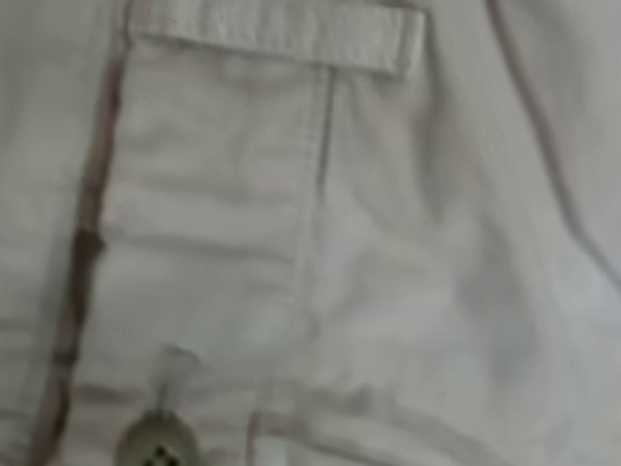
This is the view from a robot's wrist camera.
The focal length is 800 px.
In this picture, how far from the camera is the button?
About 16.1 cm

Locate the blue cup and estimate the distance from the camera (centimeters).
This photo doesn't show any blue cup.

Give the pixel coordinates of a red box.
I can't spot any red box.

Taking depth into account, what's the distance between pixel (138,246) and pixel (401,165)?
About 5.8 cm

